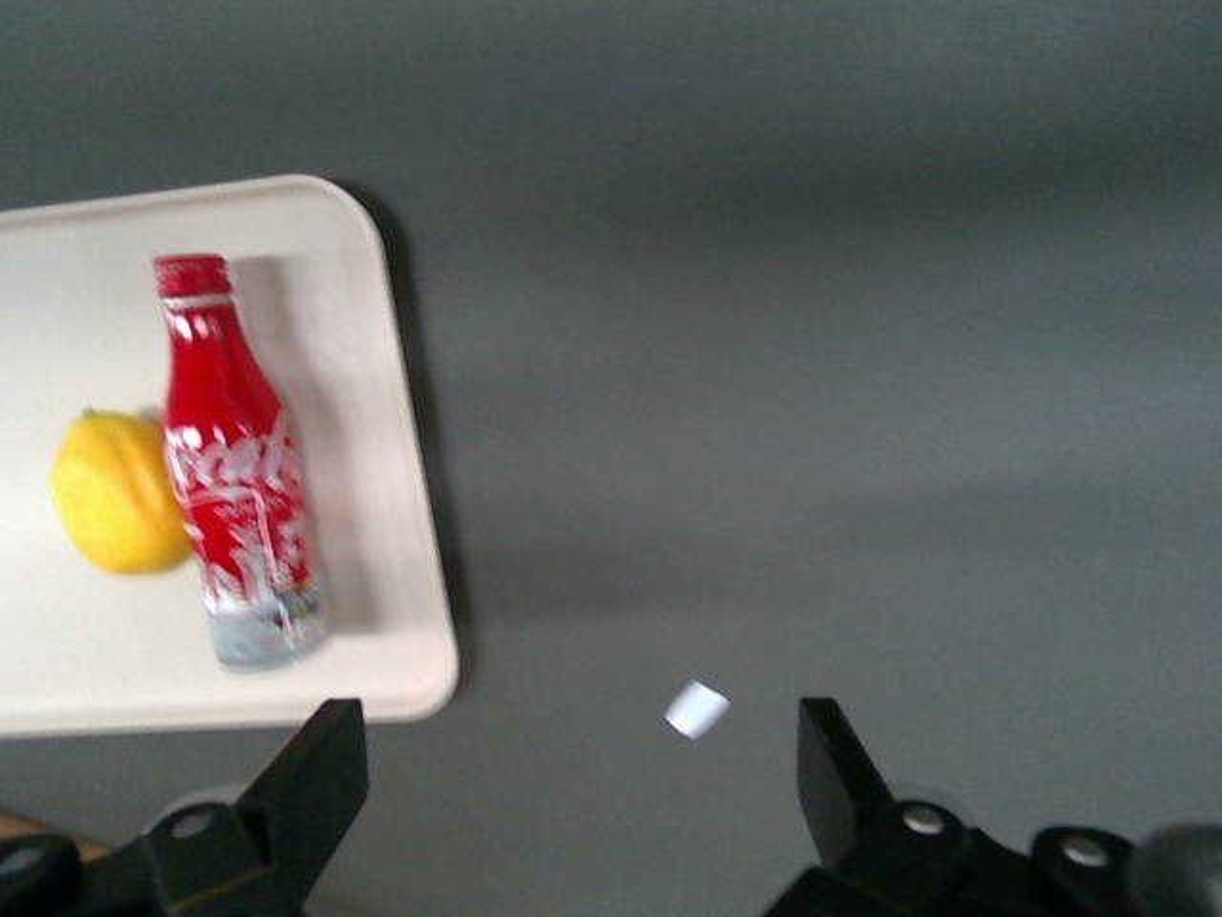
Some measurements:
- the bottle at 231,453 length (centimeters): 18.2
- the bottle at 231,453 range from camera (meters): 0.306
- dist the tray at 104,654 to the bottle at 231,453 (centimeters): 18.3
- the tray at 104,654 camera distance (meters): 0.395
